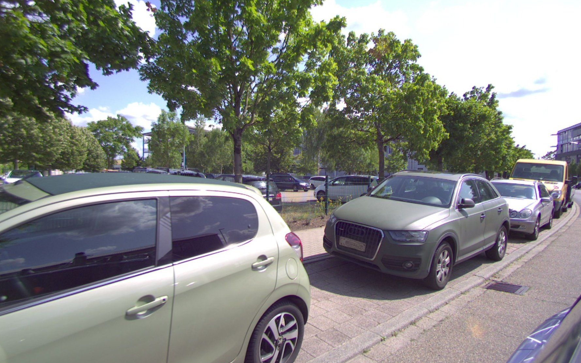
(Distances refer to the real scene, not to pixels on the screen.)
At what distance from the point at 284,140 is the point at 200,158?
3412 cm

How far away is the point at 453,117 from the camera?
20.9m

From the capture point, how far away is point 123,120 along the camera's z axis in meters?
71.1

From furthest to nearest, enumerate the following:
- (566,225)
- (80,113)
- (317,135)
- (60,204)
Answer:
(317,135) → (566,225) → (80,113) → (60,204)

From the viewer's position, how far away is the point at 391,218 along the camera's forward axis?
451 centimetres

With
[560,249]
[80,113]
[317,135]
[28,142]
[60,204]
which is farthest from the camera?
[317,135]

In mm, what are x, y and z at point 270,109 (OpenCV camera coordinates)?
(-527, -1838, 8502)

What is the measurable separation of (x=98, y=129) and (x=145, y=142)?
56.3 meters

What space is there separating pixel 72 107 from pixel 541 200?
493 inches

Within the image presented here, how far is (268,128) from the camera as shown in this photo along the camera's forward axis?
366 inches

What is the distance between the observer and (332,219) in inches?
204

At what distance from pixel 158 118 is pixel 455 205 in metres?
19.7

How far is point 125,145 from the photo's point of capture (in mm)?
71841

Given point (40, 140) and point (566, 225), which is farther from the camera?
point (40, 140)

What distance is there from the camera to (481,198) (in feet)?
18.1

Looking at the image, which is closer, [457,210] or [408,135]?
[457,210]

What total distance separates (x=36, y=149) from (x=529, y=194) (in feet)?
83.1

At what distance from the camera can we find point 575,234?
9.39m

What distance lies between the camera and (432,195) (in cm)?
637

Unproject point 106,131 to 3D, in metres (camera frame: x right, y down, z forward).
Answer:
(-39.79, -10.40, 68.21)

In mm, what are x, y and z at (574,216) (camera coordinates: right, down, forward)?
(11639, 1384, 13781)

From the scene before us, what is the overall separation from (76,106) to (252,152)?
24773 millimetres

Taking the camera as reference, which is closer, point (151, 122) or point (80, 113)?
point (80, 113)
